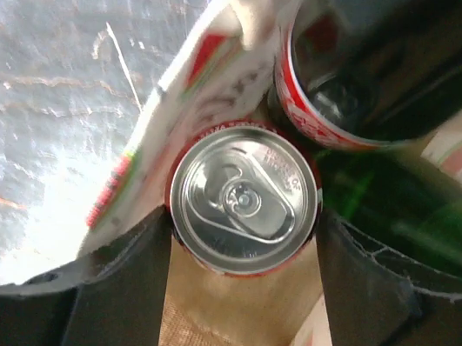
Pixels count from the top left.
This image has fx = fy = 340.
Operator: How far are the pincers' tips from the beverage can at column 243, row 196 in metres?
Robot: 0.026 m from the fingertips.
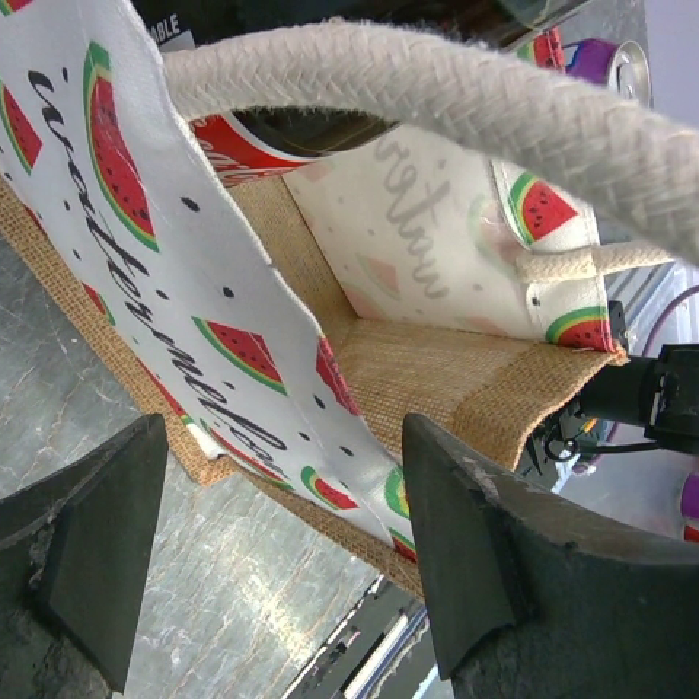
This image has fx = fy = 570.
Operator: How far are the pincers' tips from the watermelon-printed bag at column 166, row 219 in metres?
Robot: 0.059 m from the fingertips.
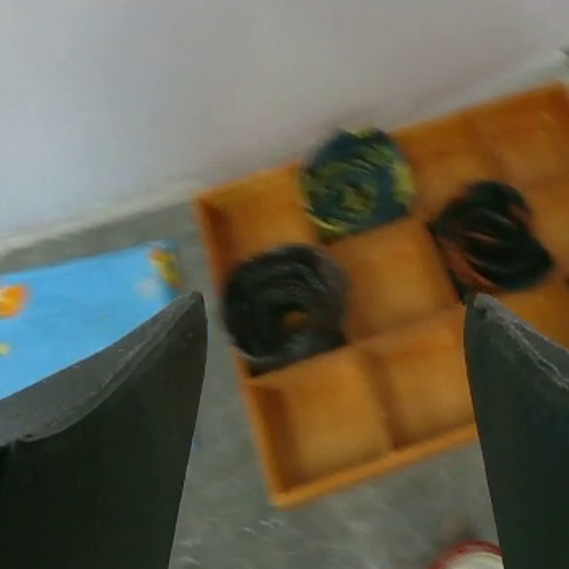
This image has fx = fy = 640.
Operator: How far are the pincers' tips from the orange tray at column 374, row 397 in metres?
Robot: 0.363 m from the fingertips.
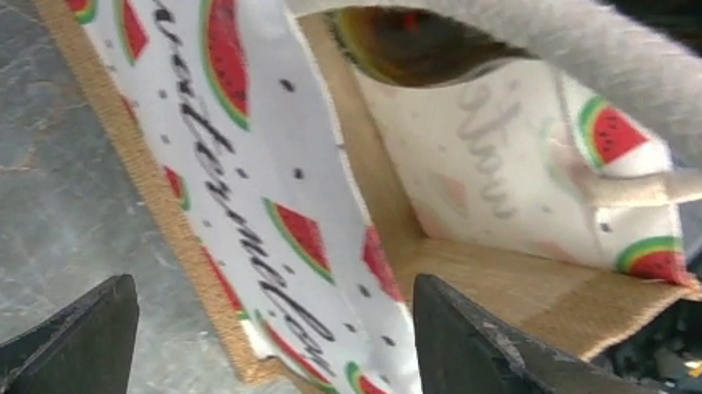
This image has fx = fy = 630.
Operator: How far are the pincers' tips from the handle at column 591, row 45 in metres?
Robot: 0.090 m from the fingertips.
